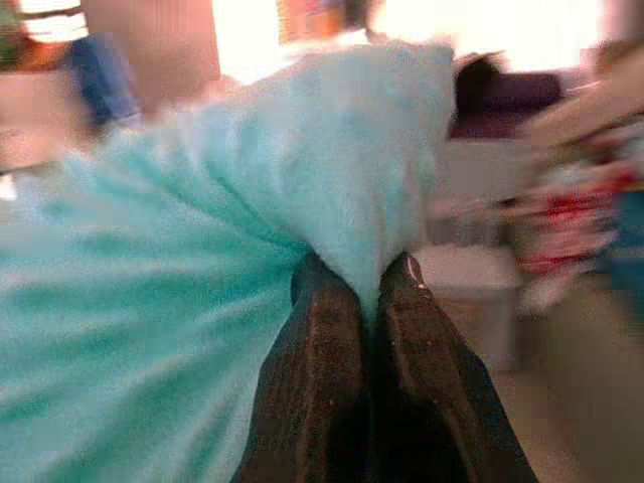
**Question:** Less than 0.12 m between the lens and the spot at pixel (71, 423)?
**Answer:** Yep.

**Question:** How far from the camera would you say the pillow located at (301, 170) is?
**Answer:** 0.092 m.

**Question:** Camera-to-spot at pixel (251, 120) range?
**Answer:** 0.106 m.

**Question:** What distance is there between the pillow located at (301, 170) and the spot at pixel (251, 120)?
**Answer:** 0.026 m.

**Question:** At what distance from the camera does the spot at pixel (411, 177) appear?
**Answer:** 0.096 m.

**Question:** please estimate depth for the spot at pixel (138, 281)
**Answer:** 0.103 m.

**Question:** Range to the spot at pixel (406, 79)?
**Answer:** 0.112 m.

